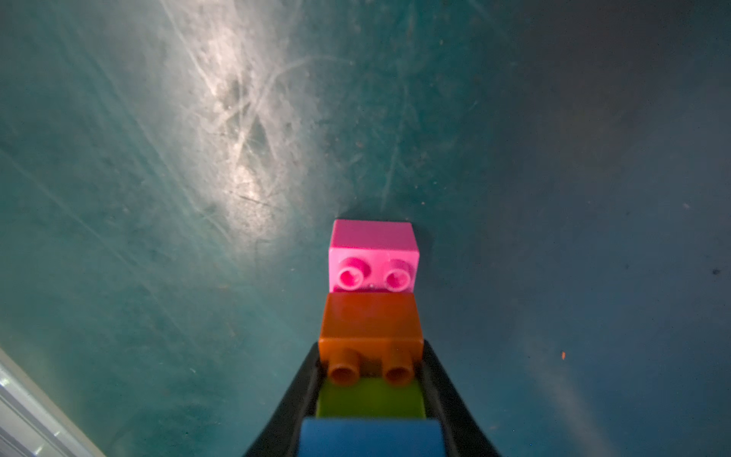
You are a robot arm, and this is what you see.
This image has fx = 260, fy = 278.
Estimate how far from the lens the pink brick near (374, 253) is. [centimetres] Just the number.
8.8
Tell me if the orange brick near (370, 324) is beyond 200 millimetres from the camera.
no
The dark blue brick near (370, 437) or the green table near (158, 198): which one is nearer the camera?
dark blue brick
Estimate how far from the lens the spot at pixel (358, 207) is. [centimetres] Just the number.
10.1
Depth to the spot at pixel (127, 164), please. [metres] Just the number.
0.094
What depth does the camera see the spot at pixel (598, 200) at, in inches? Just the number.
4.0
